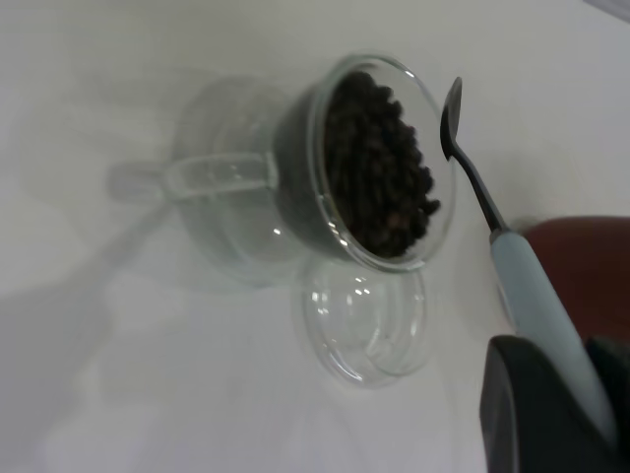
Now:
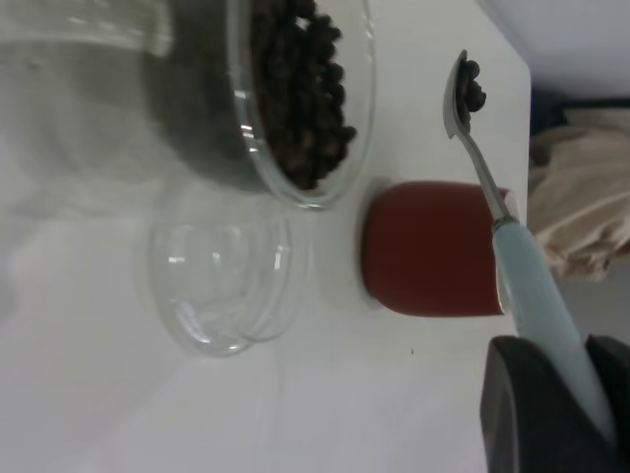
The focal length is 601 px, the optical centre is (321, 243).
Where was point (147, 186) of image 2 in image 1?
[294, 262]
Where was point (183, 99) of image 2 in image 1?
[292, 208]
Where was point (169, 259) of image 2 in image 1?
[317, 315]
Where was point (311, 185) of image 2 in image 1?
[398, 253]
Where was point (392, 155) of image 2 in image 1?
[535, 194]
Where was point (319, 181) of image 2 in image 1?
[407, 249]
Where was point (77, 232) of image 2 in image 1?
[245, 302]
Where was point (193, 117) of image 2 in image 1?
[300, 220]
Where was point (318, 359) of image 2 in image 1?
[471, 392]
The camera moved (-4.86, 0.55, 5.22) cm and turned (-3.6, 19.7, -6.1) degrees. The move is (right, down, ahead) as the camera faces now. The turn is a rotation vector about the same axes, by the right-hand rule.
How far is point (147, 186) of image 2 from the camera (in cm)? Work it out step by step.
Match in image 1: (294, 262)
Lens distortion: small
Corrected for the turn = (294, 262) rotated by (3.6, -19.7, 6.1) degrees = (75, 209)
Shift in x = 75 − 147 = -72 px
Pixels from centre = 75 − 321 = -246 px
Depth = (focal length × move right − pixels from centre × move ahead) ÷ shift = (601 × (-4.86) − (-246) × 5.22) ÷ (-72) = (-2920.86 − (-1284.12)) ÷ (-72) = -1636.74 ÷ (-72) = 22.7 cm
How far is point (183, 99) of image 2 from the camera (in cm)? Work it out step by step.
Match in image 1: (292, 208)
Lens distortion: small
Corrected for the turn = (292, 208) rotated by (3.6, -19.7, 6.1) degrees = (79, 150)
Shift in x = 79 − 183 = -104 px
Pixels from centre = 79 − 321 = -242 px
Depth = (focal length × move right − pixels from centre × move ahead) ÷ shift = (601 × (-4.86) − (-242) × 5.22) ÷ (-104) = (-2920.86 − (-1263.24)) ÷ (-104) = -1657.62 ÷ (-104) = 15.9 cm
